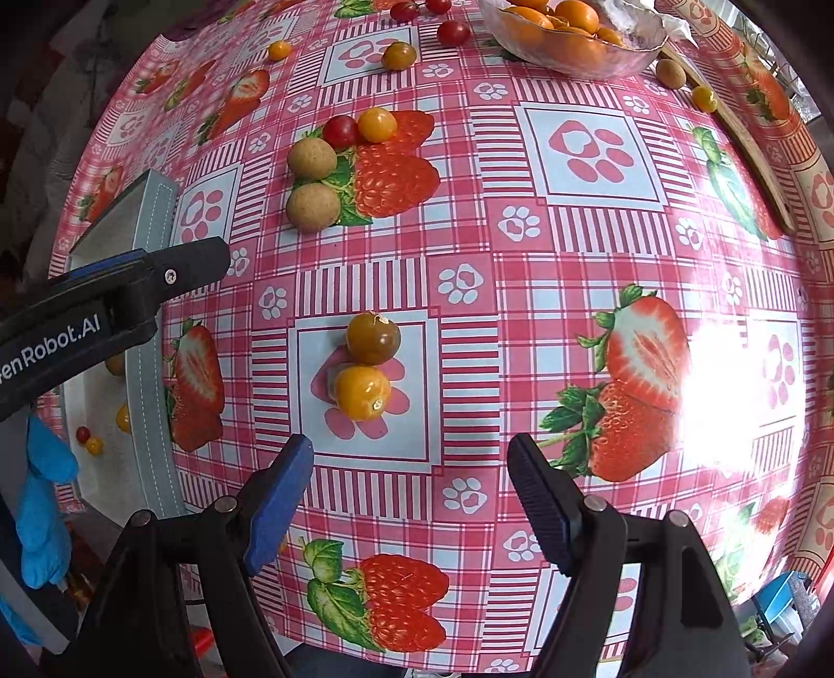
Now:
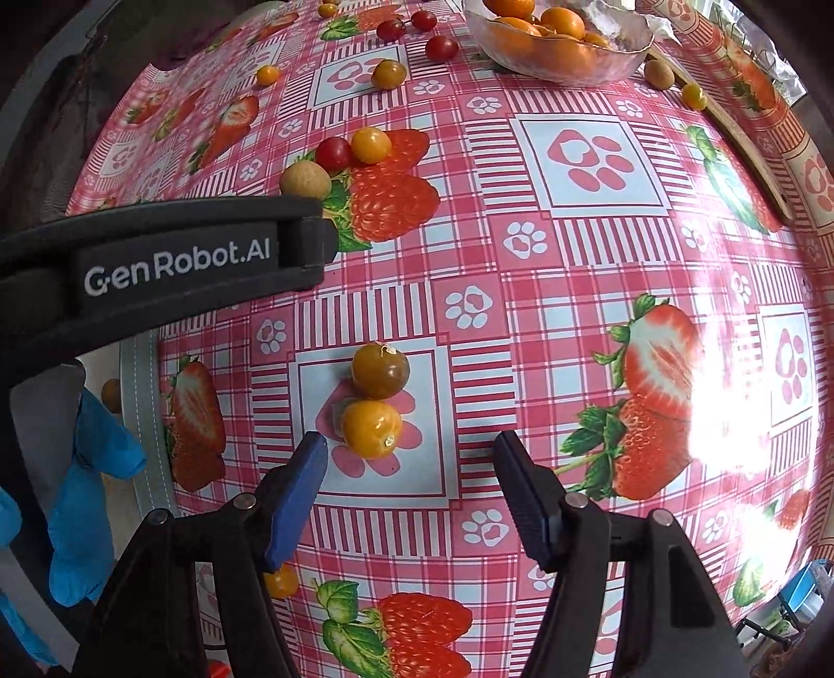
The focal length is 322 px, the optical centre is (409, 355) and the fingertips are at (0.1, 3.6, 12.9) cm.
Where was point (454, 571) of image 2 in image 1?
[434, 536]
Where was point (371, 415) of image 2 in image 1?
[362, 379]
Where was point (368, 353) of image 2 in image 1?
[362, 322]
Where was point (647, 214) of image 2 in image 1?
[642, 208]
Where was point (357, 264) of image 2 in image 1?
[358, 237]
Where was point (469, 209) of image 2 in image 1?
[468, 191]
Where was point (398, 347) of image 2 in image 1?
[391, 318]
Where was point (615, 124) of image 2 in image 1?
[620, 118]
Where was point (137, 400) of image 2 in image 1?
[141, 362]
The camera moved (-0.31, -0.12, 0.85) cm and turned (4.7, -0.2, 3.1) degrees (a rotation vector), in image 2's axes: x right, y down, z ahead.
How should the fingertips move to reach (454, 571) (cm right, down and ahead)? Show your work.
Match in image 1: (434, 536)
Lens distortion: too large to triangulate
Depth ≈ 12.0 cm
Right of the camera ≈ 2.1 cm
Down from the camera ≈ 9.7 cm
Offset = (right, down, depth) - fingertips = (2.1, 9.7, 12.0) - (0.1, 3.6, 12.9) = (2.0, 6.1, -0.9) cm
Between the fingers? no
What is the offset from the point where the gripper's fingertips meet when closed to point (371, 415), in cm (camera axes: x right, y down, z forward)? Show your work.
Match in image 1: (362, 379)
Lens distortion: small
Corrected for the turn = (362, 379) rotated by (-4.7, 0.2, -3.1) degrees = (365, 408)
Parallax in y = 408 - 415 = -7 px, too small to triangulate
Depth ≈ 11.8 cm
Right of the camera = (x - centre x) · depth / focal length = (371 - 409) · 11.8 / 322 = -1.4 cm
Down from the camera = (y - centre y) · depth / focal length = (415 - 355) · 11.8 / 322 = 2.2 cm
Offset = (right, down, depth) - fingertips = (-1.4, 2.2, 11.8) - (0.1, 3.6, 12.9) = (-1.5, -1.4, -1.1) cm
Between the fingers? maybe
